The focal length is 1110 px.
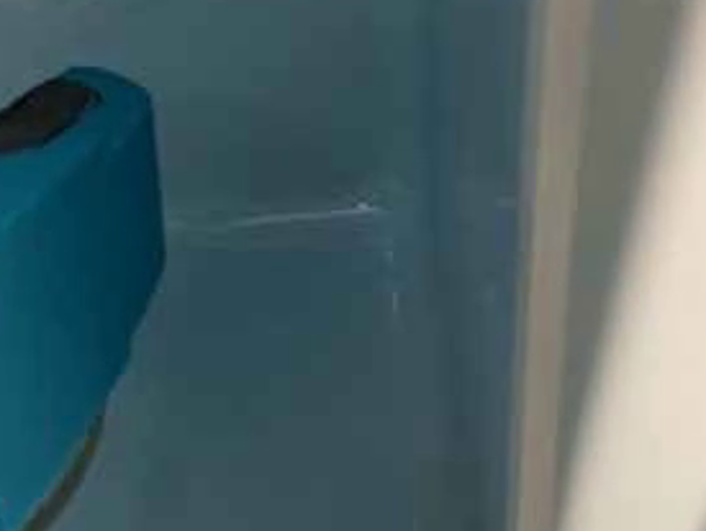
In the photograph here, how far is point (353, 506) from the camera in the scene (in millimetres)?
180

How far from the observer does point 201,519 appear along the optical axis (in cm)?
18.0

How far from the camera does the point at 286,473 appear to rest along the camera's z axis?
0.609ft

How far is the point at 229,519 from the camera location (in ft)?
0.589
